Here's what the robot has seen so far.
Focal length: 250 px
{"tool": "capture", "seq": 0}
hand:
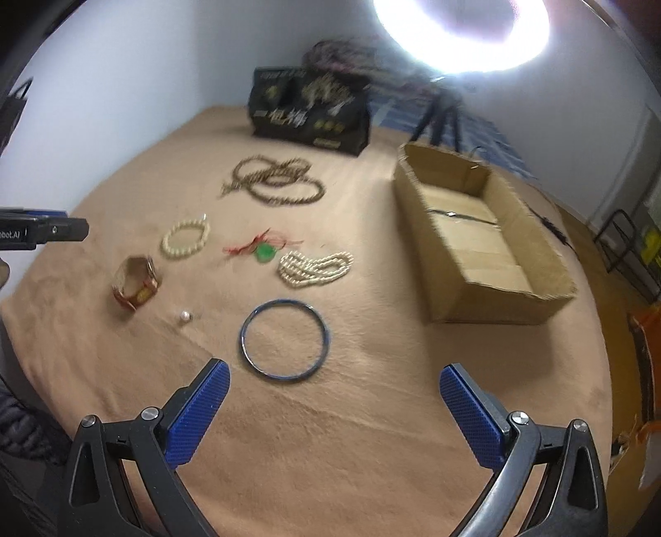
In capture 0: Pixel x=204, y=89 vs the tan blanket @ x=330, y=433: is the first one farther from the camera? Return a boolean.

true

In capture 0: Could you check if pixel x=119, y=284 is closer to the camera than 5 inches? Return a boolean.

false

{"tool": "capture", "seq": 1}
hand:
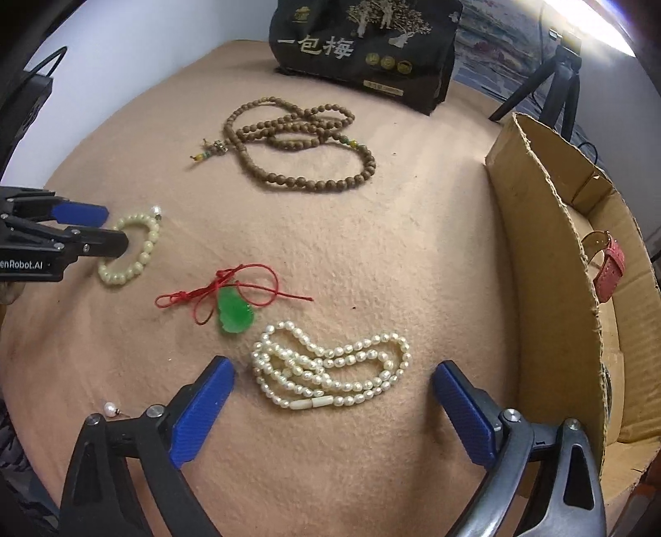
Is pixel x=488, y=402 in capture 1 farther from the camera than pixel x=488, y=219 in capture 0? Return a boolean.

false

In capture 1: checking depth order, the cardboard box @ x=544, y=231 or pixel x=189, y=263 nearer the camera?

cardboard box @ x=544, y=231

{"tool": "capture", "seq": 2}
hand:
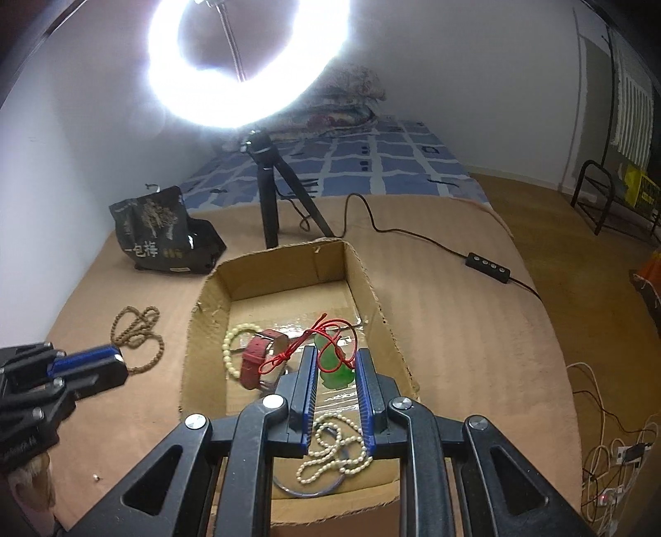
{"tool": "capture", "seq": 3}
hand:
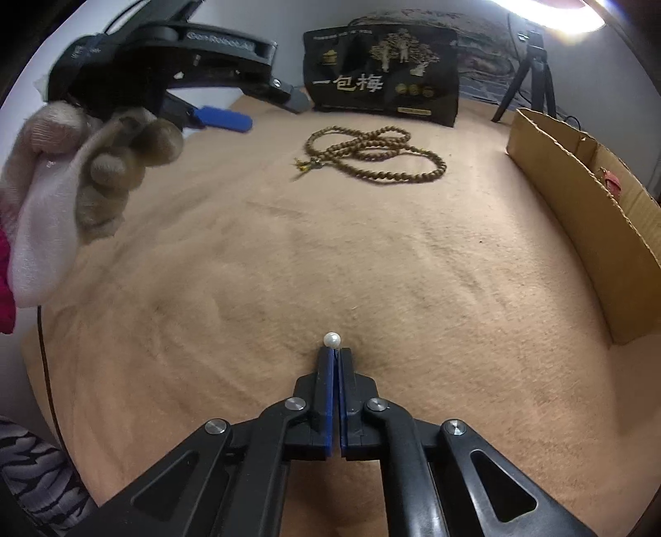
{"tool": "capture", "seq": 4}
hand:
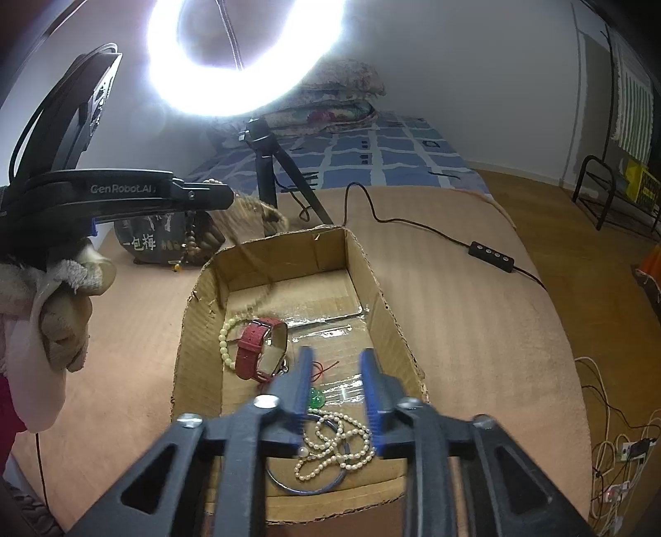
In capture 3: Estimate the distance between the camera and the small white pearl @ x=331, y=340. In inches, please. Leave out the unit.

4.8

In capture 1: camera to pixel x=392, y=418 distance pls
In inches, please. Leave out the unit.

3.9

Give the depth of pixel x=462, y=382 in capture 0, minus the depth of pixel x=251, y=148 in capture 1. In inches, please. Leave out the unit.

-3.3

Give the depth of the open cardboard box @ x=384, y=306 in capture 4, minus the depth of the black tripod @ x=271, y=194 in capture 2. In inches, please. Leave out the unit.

-3.9

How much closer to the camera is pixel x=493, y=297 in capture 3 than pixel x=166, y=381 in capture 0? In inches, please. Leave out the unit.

1.5

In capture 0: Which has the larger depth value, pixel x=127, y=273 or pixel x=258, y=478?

pixel x=127, y=273

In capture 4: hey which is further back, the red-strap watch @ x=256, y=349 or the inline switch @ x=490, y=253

inline switch

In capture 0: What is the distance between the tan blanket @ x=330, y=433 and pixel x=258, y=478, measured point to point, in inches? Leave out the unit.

2.4

